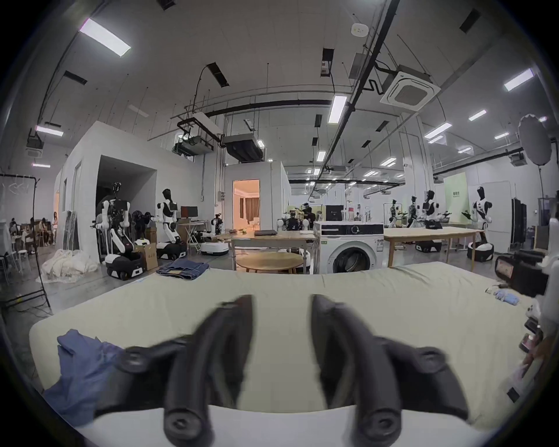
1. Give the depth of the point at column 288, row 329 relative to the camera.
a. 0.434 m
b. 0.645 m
a
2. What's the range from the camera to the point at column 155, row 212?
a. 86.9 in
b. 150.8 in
b
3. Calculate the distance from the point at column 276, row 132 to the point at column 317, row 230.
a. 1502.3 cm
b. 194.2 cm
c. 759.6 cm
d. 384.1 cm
c
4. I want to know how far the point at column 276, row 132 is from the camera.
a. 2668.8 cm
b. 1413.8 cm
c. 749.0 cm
c
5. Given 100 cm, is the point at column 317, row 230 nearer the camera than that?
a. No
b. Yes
a
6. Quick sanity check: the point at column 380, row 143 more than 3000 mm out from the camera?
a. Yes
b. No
a
